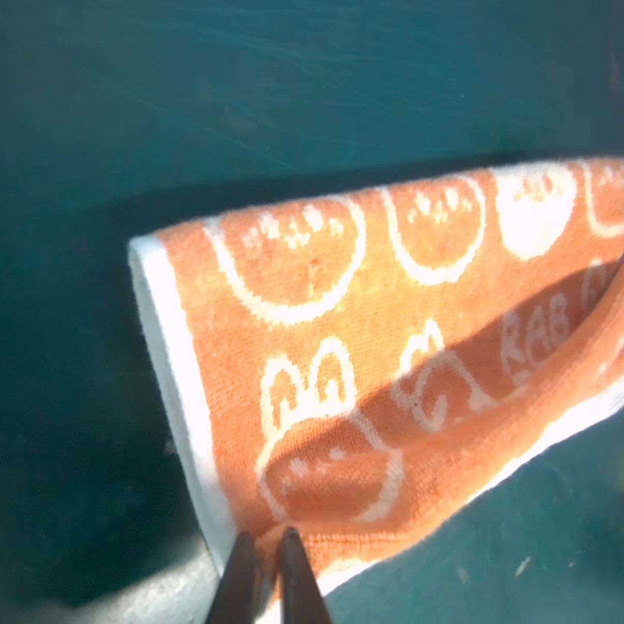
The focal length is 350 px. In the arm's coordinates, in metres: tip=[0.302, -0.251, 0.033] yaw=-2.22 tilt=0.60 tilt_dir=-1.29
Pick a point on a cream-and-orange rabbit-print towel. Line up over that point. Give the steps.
Cream-and-orange rabbit-print towel: pixel (386, 336)
Spot straight below the gripper: (266, 527)
Gap right in the image ≈ 0.050 m
Gap up in the image ≈ 0.047 m
Image right, in the arm's axes = (cos(yaw), sin(yaw)) = (cos(-2.22), sin(-2.22)) = (-0.605, -0.797)
Image up, in the arm's axes = (-sin(yaw), cos(yaw)) = (0.797, -0.605)
Move = gap right × image right + gap up × image up = 0.050 × (-0.605, -0.797) + 0.047 × (0.797, -0.605) = (0.007, -0.068) m
Target = tip + move = (0.302, -0.251) + (0.007, -0.068) = (0.309, -0.319) m
Distance to move = √(0.007² + (-0.068)²) = 0.068 m
Lined up before moving (within 0.02 m)? 0.068 ≥ 0.02, so no
